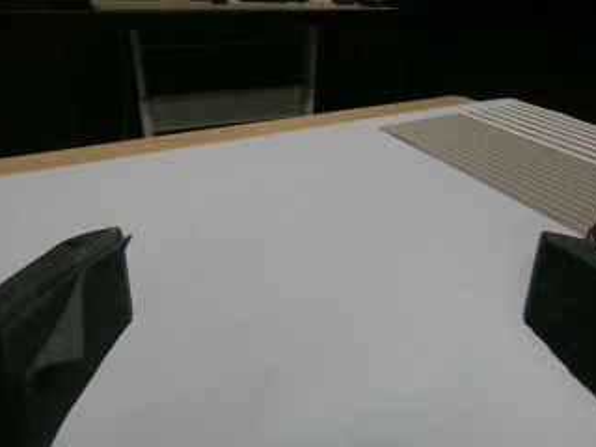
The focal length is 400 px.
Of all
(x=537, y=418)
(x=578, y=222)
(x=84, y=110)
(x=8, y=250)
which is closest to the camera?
(x=537, y=418)

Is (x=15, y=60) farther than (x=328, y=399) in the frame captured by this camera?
Yes

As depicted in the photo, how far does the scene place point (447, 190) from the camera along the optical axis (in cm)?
38.1

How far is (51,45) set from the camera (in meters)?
1.321

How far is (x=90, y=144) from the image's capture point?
5.020 feet

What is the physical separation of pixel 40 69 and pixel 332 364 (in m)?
1.575

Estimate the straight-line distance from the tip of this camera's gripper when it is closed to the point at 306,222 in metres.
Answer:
0.211

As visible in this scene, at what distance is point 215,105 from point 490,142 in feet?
4.534

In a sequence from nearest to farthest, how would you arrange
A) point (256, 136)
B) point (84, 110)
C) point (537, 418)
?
point (537, 418) → point (256, 136) → point (84, 110)

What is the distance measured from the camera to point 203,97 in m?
1.640

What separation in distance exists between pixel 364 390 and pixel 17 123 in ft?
5.445

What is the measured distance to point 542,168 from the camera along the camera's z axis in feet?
1.418

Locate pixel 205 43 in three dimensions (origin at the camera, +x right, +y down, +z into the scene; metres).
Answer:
(-0.365, -0.711, 1.575)

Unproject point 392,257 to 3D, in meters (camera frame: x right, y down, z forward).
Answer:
(0.067, 0.025, 0.290)

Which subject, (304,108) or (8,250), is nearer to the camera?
(8,250)

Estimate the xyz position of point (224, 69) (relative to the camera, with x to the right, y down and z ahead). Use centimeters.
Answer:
(-30.8, -64.2, 166.9)

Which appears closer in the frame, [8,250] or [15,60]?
[8,250]

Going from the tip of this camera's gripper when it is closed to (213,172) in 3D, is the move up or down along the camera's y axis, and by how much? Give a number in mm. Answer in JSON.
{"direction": "up", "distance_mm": 56}

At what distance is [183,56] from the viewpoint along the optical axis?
1580 mm

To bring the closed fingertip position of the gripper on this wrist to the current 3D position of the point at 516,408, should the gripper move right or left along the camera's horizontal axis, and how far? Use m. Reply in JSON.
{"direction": "right", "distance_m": 0.097}

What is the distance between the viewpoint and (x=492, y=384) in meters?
0.205

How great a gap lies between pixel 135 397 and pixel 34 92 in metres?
1.563

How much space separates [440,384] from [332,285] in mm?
86

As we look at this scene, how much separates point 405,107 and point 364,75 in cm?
150.7

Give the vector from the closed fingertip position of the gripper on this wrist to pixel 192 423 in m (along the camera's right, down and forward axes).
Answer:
(-0.054, 0.082, 0.063)

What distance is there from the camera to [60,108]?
4.671 ft

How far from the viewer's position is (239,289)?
0.253m
